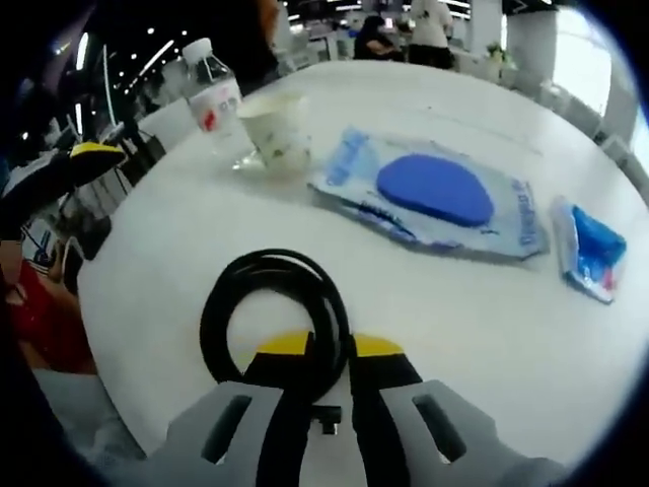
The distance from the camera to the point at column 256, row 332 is 129 millimetres.
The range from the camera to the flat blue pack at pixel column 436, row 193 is 164 millimetres.
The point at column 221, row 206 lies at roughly 210 millimetres from the camera.
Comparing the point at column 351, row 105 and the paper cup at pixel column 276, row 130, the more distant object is the point at column 351, row 105.
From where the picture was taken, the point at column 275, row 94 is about 187 millimetres away.
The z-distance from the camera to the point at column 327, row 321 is 123 millimetres.
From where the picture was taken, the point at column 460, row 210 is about 152 millimetres away.
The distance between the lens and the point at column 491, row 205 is 149 millimetres.
